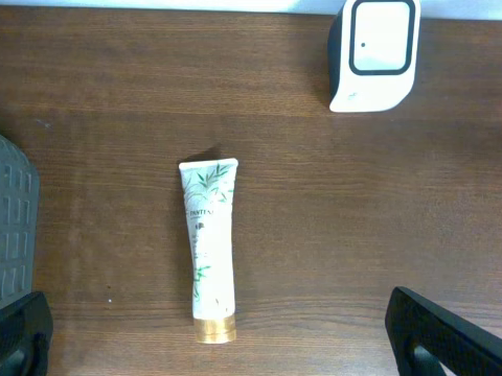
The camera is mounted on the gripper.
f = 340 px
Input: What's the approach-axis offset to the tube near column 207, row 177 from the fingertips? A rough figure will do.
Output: Still 0.31 m.
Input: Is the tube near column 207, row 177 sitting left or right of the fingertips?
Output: The answer is left.
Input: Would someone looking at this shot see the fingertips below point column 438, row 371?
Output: No.
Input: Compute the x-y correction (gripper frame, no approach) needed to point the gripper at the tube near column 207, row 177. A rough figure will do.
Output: The gripper should go 0.02 m to the left and 0.10 m down.
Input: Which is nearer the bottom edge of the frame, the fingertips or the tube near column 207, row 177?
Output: The fingertips are closer to the bottom edge than the tube near column 207, row 177.
